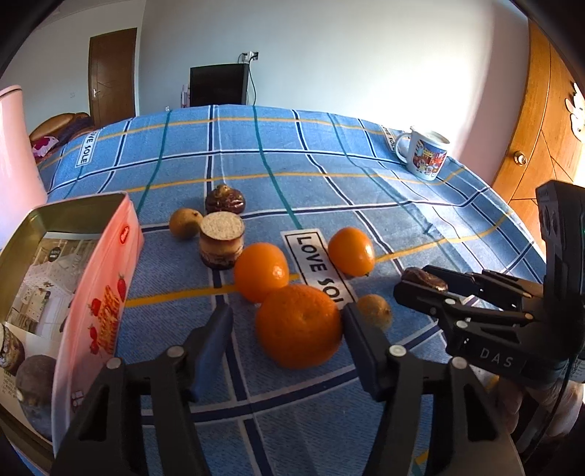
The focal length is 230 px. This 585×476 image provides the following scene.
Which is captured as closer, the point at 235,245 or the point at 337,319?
the point at 337,319

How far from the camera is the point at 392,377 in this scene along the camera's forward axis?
0.204 feet

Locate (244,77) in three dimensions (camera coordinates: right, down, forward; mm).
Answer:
(-283, -1157, 1153)

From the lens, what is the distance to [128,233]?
0.442ft

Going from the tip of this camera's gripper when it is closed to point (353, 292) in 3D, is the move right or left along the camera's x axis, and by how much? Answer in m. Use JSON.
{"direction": "right", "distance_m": 0.050}

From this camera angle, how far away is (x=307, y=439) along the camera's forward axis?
0.08 metres

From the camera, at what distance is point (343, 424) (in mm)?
91

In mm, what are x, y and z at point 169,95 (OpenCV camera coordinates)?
(-1501, -1982, 2063)

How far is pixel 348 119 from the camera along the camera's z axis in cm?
40.4

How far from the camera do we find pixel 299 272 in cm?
16.6

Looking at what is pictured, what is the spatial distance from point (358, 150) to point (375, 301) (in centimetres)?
35.1

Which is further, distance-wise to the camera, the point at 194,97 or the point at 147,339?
the point at 194,97

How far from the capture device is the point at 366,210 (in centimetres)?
24.5

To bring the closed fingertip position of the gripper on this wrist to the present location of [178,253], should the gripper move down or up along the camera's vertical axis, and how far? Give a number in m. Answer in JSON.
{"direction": "up", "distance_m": 0.033}

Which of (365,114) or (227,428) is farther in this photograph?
(365,114)

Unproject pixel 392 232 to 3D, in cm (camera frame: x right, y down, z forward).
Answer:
(11.4, -2.0, 22.2)

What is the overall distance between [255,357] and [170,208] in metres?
0.16

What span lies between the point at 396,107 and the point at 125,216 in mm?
1263

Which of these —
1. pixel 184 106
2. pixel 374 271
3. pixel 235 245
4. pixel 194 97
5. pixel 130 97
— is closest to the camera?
pixel 235 245

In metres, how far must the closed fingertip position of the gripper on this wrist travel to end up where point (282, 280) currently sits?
0.02

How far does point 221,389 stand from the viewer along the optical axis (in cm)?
9.8

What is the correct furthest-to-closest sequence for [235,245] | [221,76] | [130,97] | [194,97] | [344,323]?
[130,97], [194,97], [221,76], [235,245], [344,323]

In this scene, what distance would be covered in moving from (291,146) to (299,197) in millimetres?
147

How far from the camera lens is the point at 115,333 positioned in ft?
0.34

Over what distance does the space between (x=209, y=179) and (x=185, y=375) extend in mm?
232

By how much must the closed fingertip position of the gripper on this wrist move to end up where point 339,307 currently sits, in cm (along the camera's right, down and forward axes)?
(3.7, 0.4, 1.8)

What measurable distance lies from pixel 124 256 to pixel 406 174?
0.46 meters
